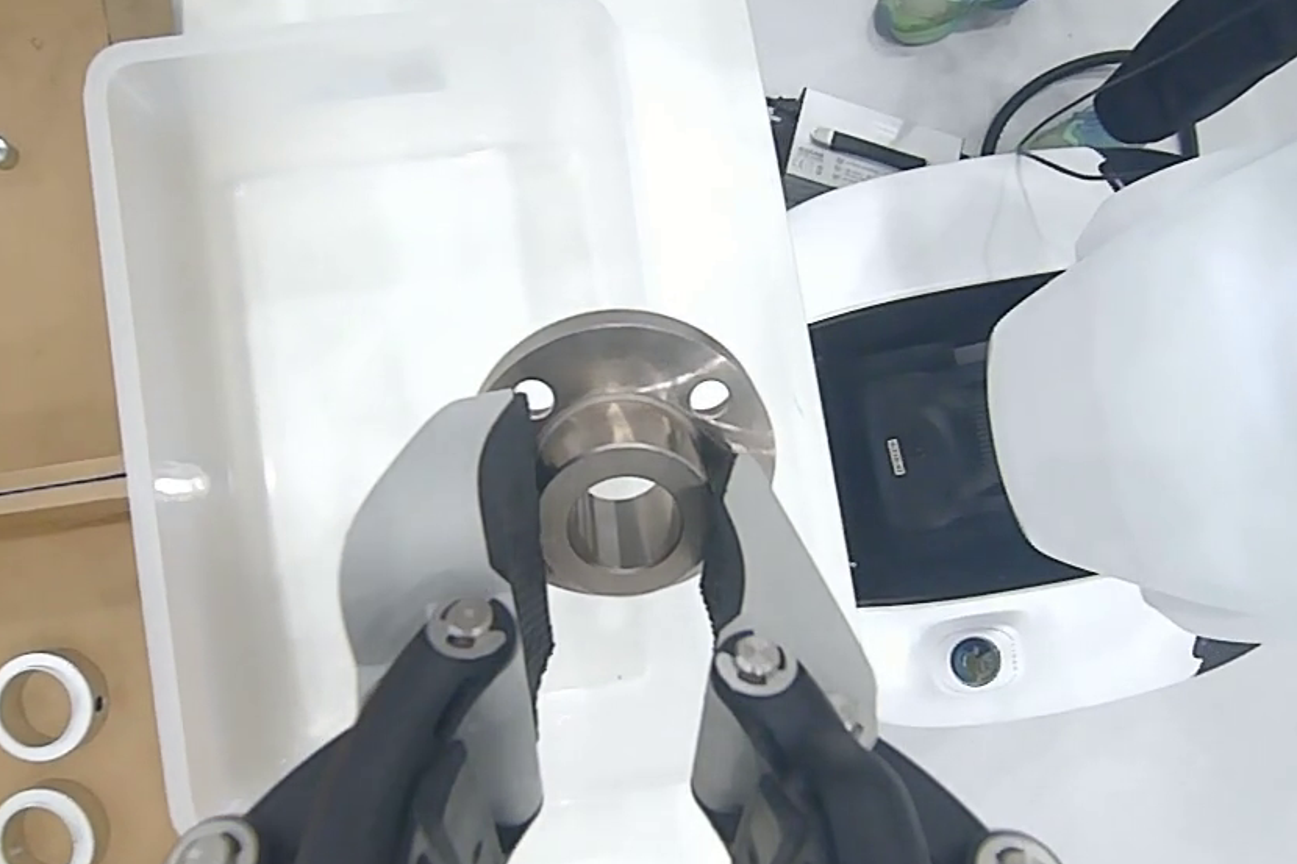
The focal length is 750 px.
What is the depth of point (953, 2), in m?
1.044
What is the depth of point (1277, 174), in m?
0.272
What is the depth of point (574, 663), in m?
0.362
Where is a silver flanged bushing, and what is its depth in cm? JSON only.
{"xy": [625, 394], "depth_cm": 12.4}
